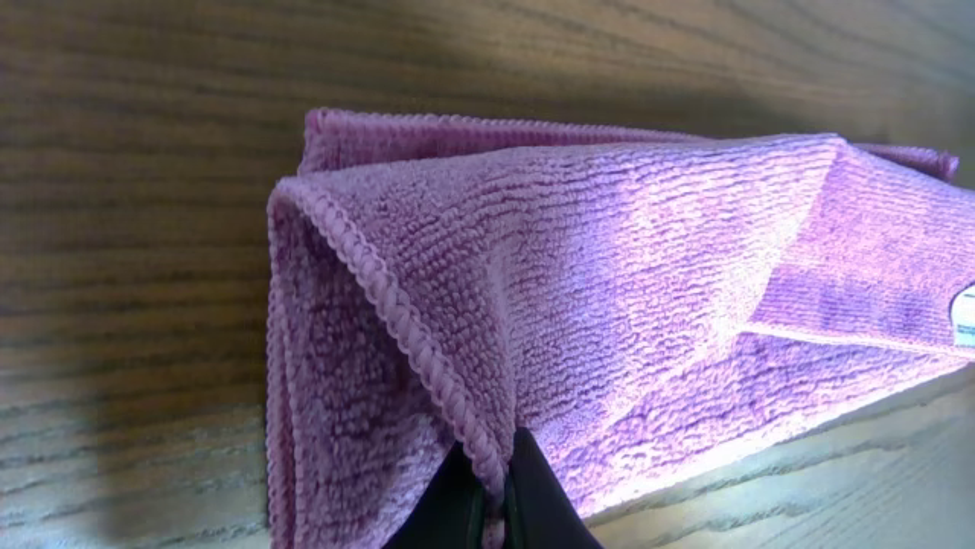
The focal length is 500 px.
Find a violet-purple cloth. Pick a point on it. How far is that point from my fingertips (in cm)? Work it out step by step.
Where the fingertips would meet: pixel (487, 451), depth: about 9.5 cm
Violet-purple cloth: pixel (655, 295), depth: about 13.6 cm
Forward = object depth - fingertip depth = 13.6 - 9.5 = 4.1 cm
Right of the fingertips: about 4.6 cm
Down from the fingertips: about -2.8 cm
Distance = sqrt(forward^2 + right^2 + down^2) = sqrt(4.1^2 + 4.6^2 + (-2.8)^2) = 6.8 cm
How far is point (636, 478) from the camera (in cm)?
14.5
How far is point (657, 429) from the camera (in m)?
0.15
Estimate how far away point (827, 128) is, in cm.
21.6
